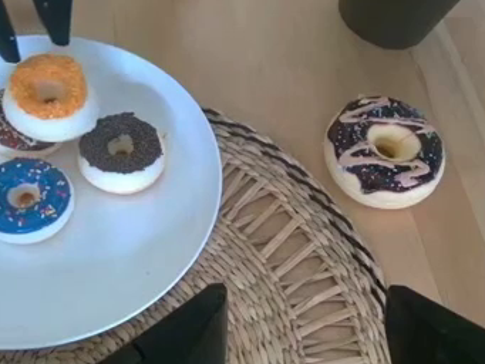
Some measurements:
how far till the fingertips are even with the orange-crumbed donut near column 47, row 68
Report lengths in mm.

168mm.

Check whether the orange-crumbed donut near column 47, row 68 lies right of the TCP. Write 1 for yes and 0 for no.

0

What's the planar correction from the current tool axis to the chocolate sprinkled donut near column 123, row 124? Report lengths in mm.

Left 96mm, then up 24mm.

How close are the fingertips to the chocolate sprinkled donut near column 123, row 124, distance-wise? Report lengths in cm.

21cm.

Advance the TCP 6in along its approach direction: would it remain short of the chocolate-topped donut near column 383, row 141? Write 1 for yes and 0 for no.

1

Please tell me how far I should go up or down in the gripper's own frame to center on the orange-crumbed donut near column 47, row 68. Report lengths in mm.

Up 55mm.

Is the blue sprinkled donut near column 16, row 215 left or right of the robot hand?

Left.

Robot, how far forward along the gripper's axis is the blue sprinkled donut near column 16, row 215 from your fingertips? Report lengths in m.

0.13m.

